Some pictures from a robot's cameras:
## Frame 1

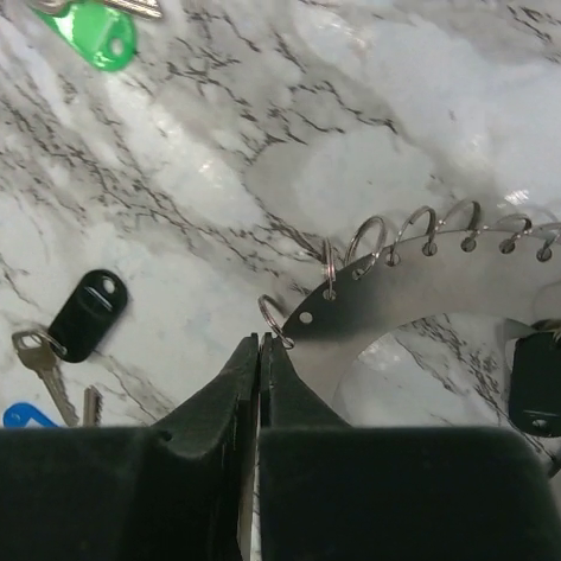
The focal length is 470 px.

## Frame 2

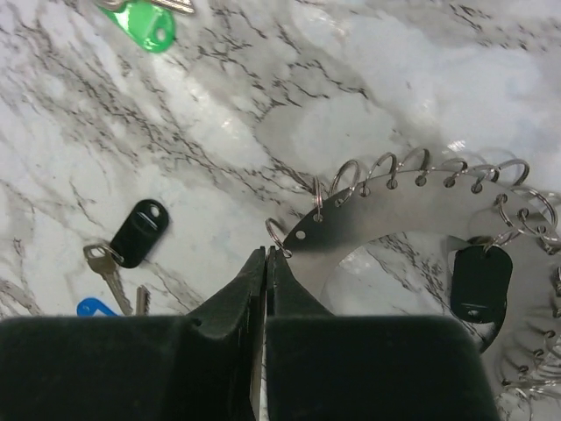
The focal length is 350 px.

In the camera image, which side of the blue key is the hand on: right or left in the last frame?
Right

